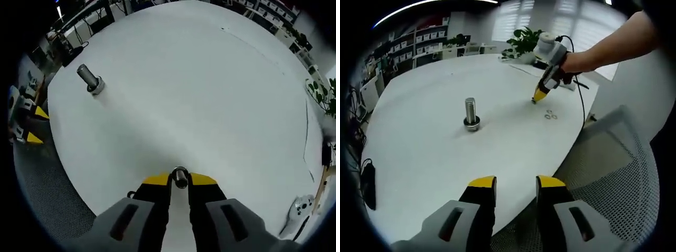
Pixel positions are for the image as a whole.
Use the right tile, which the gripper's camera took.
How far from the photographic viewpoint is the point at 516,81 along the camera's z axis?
18.92 inches

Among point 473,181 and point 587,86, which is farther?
point 587,86

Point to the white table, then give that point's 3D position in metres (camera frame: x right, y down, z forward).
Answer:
(434, 157), at (-0.147, 0.055, 0.162)

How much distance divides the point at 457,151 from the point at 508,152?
0.095 m

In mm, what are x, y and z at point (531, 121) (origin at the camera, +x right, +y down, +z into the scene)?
(45, -18, 283)

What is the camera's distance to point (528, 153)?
21.0 cm

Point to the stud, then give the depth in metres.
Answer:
(471, 113), 0.201 metres

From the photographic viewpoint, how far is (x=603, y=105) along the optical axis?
68.83 inches

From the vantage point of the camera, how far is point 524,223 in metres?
0.116

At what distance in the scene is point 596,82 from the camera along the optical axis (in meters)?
1.701

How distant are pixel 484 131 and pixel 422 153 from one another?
144mm

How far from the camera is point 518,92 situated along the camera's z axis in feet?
1.294

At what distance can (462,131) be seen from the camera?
21.9 centimetres

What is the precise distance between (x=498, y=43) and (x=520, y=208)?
173.82 inches

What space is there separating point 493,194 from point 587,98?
0.690 metres

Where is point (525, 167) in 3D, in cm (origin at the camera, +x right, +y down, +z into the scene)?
(2.0, 7.0, 18.8)

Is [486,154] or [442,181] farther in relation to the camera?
[486,154]

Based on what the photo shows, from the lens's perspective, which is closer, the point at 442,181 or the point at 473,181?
the point at 473,181

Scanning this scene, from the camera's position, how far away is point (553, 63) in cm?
22.5
